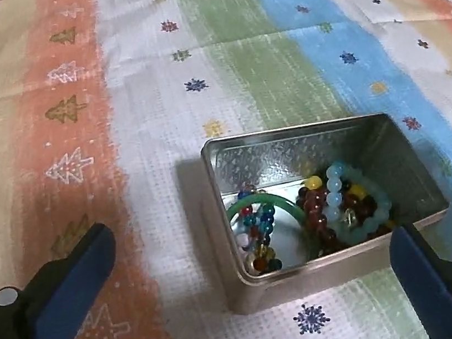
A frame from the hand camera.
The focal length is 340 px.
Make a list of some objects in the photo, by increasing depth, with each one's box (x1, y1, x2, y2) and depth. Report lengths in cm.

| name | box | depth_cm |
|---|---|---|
| green bangle | [227, 193, 306, 225] | 24.5 |
| metal loaf pan | [201, 114, 448, 314] | 24.6 |

